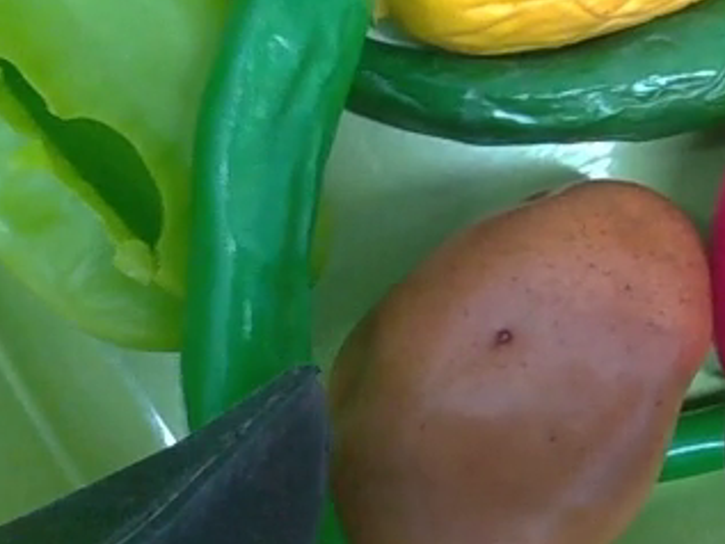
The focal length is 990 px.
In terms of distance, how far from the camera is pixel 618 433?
156mm

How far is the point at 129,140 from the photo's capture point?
0.16m

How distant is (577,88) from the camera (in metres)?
0.19

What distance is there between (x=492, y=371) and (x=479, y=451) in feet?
0.04

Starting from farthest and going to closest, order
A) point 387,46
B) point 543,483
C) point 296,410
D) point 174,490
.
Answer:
point 387,46 > point 543,483 > point 296,410 > point 174,490

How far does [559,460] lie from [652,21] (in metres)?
0.09

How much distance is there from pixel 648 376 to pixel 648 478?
0.066 ft

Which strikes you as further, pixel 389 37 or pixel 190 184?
pixel 389 37

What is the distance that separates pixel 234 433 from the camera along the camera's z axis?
0.385ft

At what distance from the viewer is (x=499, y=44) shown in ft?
0.60

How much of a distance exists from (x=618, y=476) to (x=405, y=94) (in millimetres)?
83

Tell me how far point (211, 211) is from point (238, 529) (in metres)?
0.05

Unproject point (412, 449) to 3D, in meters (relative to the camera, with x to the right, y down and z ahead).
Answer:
(0.009, 0.028, 0.161)

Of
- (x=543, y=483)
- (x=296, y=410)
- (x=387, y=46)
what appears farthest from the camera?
(x=387, y=46)

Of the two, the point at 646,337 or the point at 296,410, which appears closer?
the point at 296,410

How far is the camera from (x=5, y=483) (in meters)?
0.18

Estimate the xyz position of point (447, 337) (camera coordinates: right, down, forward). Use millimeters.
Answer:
(14, 11, 163)

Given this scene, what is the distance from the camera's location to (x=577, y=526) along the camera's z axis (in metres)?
0.16

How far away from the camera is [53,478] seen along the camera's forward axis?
0.647 feet

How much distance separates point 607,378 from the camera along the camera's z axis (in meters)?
0.16

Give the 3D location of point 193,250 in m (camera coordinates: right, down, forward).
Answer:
(-0.024, -0.003, 0.151)

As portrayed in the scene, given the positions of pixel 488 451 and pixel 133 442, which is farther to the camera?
pixel 133 442

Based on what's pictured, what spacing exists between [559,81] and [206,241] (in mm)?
78
